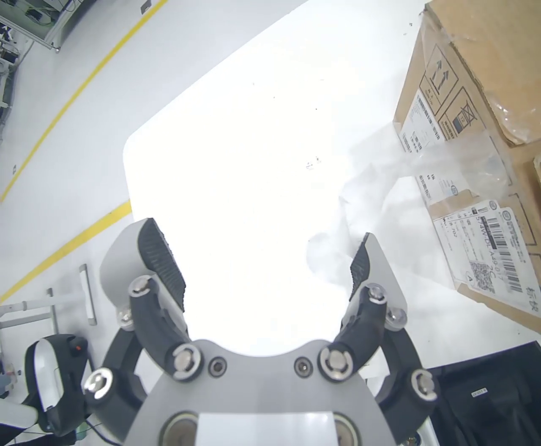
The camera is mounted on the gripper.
Measured from the camera, pixel (326, 104) is 12.1 inches away.
In the depth comparison of pixel (411, 252) and pixel (201, 42), the closer one is pixel (411, 252).
Pixel (140, 13) lies at a distance from pixel (201, 42) of about 35.0 inches.
Between pixel (140, 13) and pixel (414, 314), the one that comes first in depth is pixel (414, 314).
The camera is separated from pixel (243, 93) by 14.4 inches.
